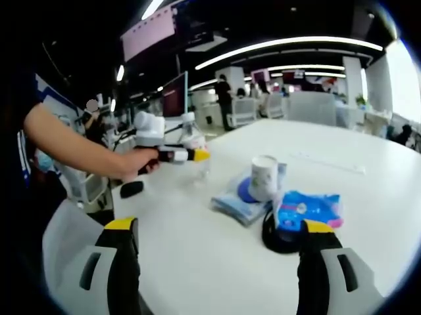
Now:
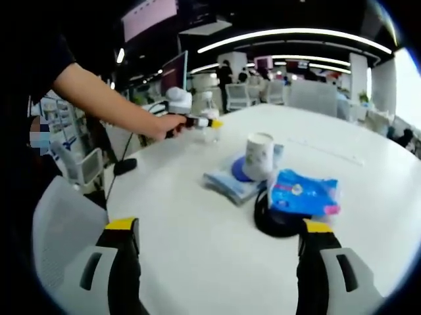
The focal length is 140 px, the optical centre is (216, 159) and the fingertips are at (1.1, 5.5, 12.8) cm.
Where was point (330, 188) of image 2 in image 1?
[333, 203]
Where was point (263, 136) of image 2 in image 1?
[267, 158]
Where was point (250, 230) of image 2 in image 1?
[259, 249]
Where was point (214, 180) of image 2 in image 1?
[222, 204]
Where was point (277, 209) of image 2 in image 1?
[284, 229]
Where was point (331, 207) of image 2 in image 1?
[334, 221]
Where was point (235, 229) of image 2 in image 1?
[244, 249]
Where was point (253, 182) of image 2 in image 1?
[259, 203]
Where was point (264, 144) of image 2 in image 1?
[268, 168]
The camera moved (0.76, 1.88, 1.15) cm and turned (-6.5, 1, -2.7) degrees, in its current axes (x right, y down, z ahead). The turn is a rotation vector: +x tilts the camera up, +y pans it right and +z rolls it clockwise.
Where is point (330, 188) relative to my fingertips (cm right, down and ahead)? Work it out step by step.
Same point in image 1: (333, 203)
Lens distortion: too large to triangulate
Depth ≈ 18.2 cm
Right of the camera ≈ 20.1 cm
Down from the camera ≈ 5.0 cm
From the fingertips = (right, down, depth) − fingertips = (20.1, 5.0, 18.2) − (1.1, 5.5, 12.8) = (19.0, -0.5, 5.4) cm
Would closing now pinch that exact spot? no
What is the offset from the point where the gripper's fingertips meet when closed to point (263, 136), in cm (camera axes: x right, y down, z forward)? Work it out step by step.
Same point in image 1: (267, 158)
Lens distortion: small
With the camera's turn undone = (267, 158) rotated by (6.5, -1, 2.7) degrees = (265, 144)
Parallax in y = 144 − 136 = 8 px, too small to triangulate
Depth ≈ 27.0 cm
Right of the camera ≈ 9.5 cm
Down from the camera ≈ -4.8 cm
From the fingertips = (right, down, depth) − fingertips = (9.5, -4.8, 27.0) − (1.1, 5.5, 12.8) = (8.4, -10.3, 14.2) cm
Would closing now pinch that exact spot? no
